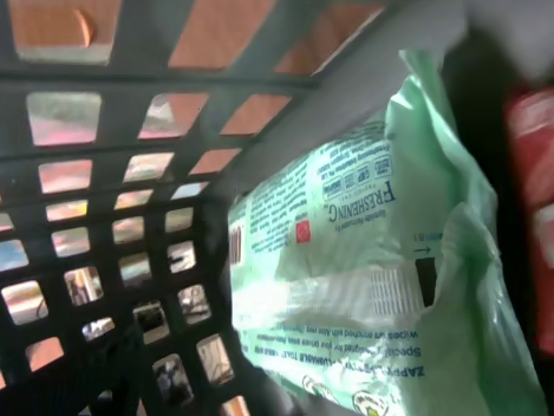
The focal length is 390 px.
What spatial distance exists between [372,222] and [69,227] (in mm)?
132

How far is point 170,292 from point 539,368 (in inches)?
6.73

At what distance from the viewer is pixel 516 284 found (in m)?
0.08

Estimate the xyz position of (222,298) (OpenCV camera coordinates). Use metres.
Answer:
(-0.029, 0.050, 0.214)

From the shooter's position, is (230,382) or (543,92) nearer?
(543,92)

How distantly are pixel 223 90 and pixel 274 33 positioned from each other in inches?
0.82

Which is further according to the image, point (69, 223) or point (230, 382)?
point (230, 382)

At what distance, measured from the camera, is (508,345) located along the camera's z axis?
68 millimetres

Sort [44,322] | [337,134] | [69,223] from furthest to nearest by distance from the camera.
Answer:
[44,322], [69,223], [337,134]

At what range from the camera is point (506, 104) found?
0.07 metres

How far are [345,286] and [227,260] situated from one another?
12.4 centimetres

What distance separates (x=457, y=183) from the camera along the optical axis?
7.1cm

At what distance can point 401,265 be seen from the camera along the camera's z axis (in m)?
0.07

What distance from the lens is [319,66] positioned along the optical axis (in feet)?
0.29

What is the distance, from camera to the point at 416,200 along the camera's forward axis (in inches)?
2.86

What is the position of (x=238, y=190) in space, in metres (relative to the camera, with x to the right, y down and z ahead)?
(-0.016, -0.007, 0.165)

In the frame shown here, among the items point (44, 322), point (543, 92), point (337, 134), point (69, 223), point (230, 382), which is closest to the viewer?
point (543, 92)

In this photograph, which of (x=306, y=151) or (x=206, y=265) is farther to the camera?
(x=206, y=265)

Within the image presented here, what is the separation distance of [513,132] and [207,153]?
8.8 centimetres

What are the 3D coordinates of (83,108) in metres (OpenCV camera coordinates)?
(-0.039, -0.020, 0.082)

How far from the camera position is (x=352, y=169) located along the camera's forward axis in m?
0.08

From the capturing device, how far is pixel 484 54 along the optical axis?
0.232 feet
